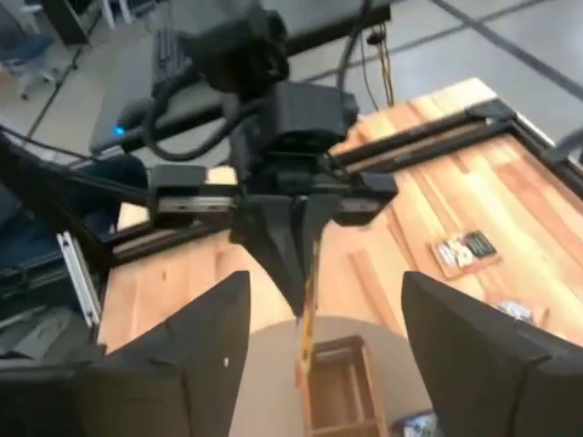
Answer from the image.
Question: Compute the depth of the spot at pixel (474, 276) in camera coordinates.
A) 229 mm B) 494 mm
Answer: B)

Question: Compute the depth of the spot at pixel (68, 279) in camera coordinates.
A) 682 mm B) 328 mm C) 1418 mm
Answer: A)

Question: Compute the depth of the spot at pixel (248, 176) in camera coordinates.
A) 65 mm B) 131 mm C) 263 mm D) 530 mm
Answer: C)

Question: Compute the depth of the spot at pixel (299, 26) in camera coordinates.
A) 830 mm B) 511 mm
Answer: A)

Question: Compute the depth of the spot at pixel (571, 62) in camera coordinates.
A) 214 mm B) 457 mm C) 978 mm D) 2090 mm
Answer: D)

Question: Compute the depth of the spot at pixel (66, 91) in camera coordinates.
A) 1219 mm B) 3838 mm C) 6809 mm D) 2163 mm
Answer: B)

